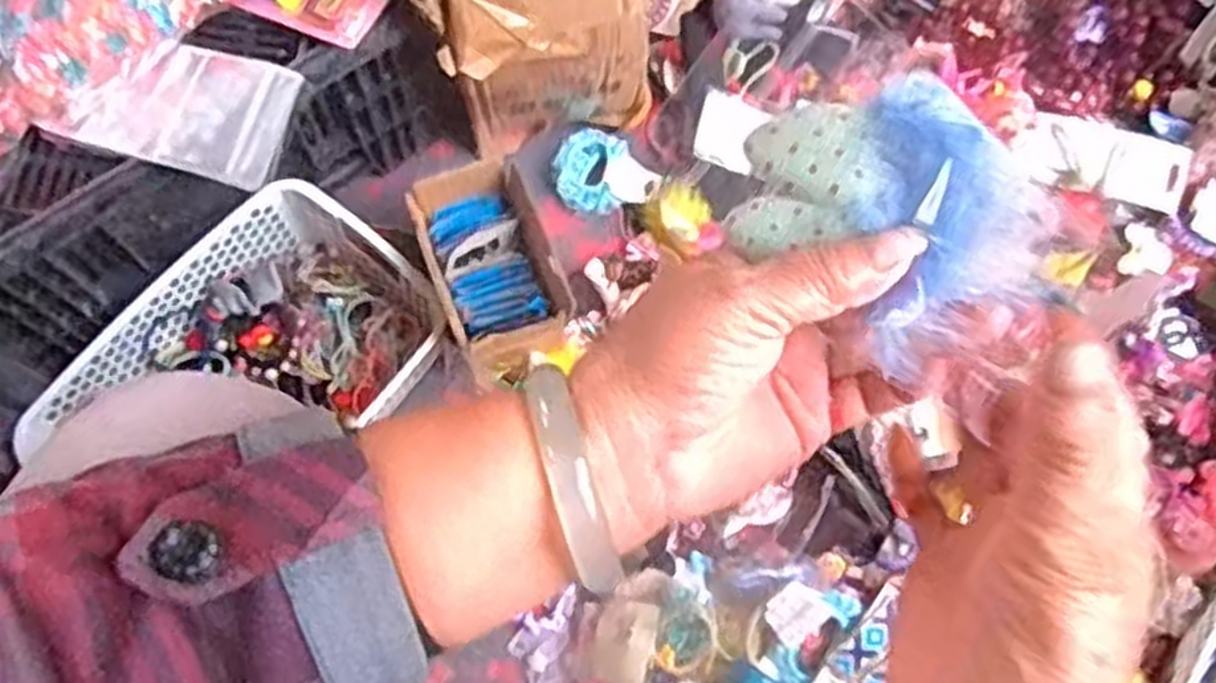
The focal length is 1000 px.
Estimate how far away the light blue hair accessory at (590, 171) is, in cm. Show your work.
Edge pixels: (586, 127), (586, 216)
Actual size ~ 7.9 cm
Apparent size = 216 - 127 = 89 px
Distance = focal length * actual size / apparent size = 1000 * 7.9 / 89 = 88.8 cm
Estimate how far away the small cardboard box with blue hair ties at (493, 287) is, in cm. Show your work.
Edge pixels: (437, 173), (524, 374)
Actual size ~ 17.2 cm
Apparent size = sqrt((524 - 437)**2 + (374 - 173)**2) = 219 px
Distance = focal length * actual size / apparent size = 1000 * 17.2 / 219 = 78.5 cm
